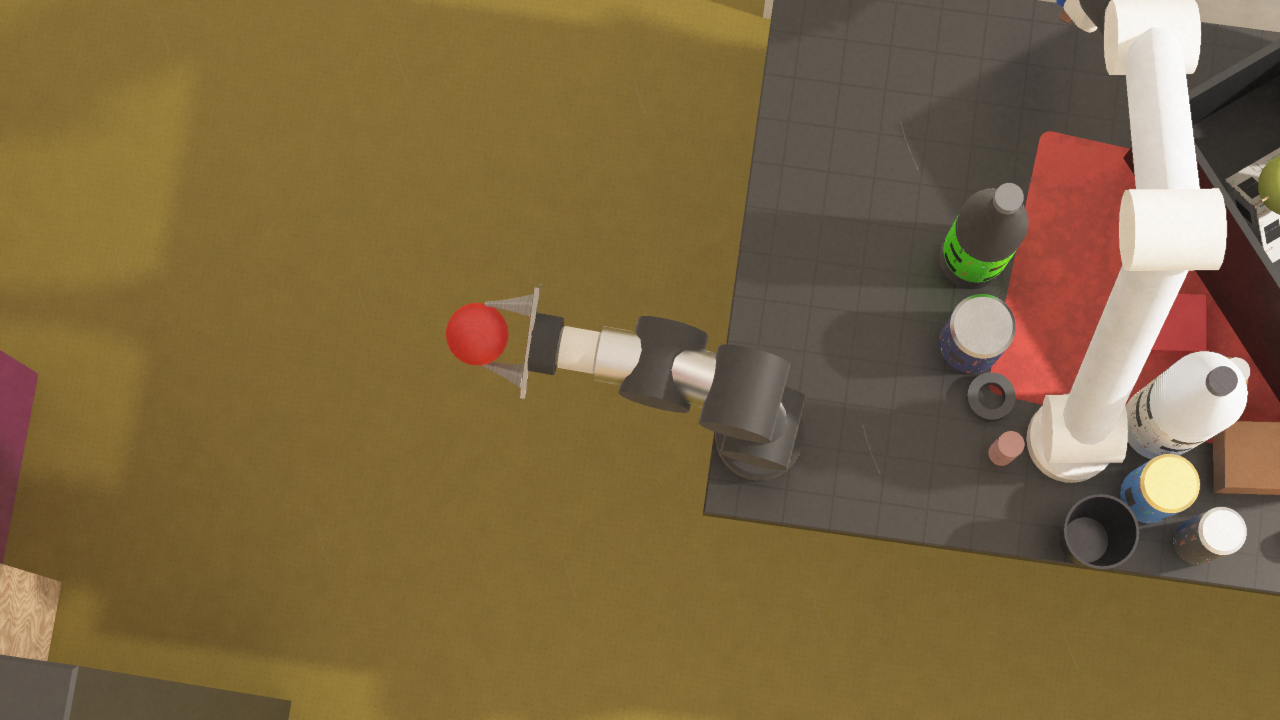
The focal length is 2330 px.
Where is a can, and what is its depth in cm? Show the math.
Location: (977, 333)
Edge pixels: (951, 316), (1004, 351)
Apparent size = sqrt((1004 - 951)^2 + (351 - 316)^2) = 64 px
Actual size: about 7.2 cm
Depth = focal length * actual size / apparent size = 2330 * 7.2 / 64 = 262.1 cm
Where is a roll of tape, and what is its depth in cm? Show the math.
Location: (996, 382)
Edge pixels: (972, 414), (1008, 379)
Apparent size = sqrt((1008 - 972)^2 + (414 - 379)^2) = 50 px
Actual size: about 5.9 cm
Depth = focal length * actual size / apparent size = 2330 * 5.9 / 50 = 274.9 cm
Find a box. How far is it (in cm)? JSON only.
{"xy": [1184, 326], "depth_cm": 271.2}
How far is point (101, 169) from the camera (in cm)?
340.7
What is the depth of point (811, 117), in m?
2.781
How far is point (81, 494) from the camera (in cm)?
332.6
